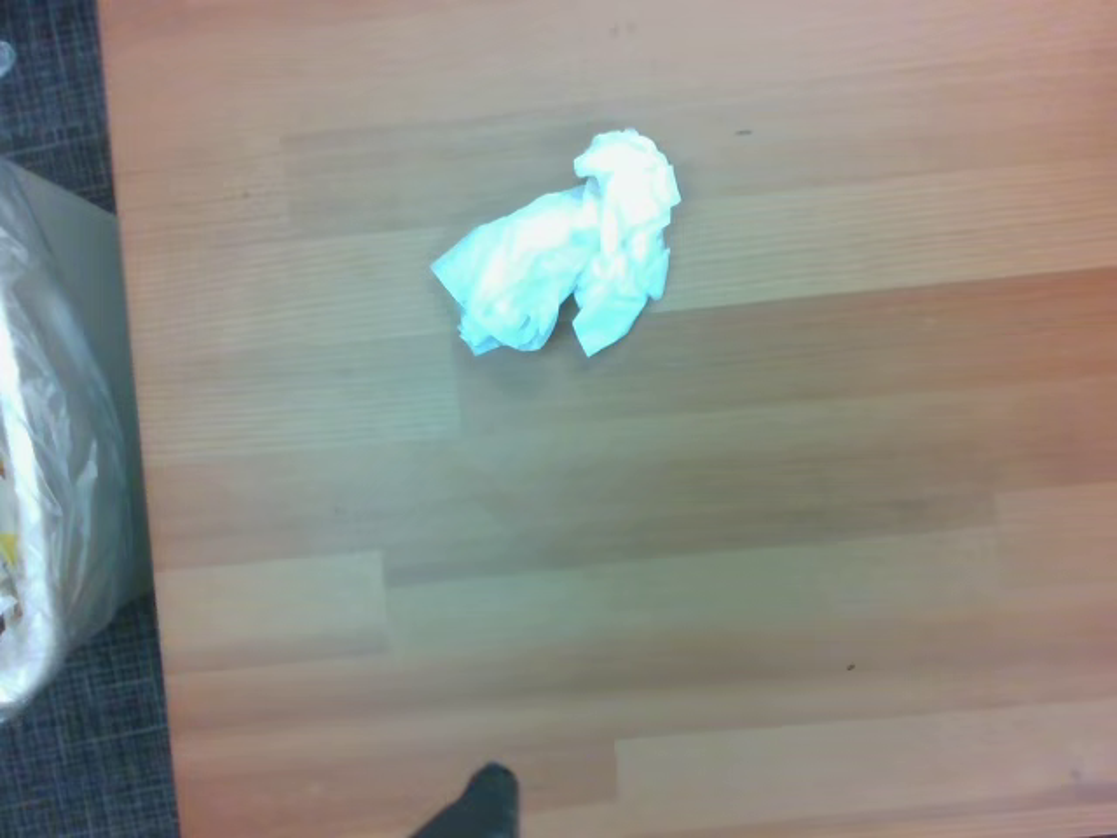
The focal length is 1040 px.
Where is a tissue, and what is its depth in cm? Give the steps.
Pixel: (587, 243)
Opposite edges: (468, 343), (677, 185)
Apparent size = √((677 - 468)² + (343 - 185)²) = 262 px
Physical size ≈ 10.3 cm
Depth = focal length · physical size / apparent size = 1040 · 10.3 / 262 = 40.9 cm
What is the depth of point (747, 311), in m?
0.428
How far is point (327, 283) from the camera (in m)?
0.427
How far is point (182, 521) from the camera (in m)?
0.431
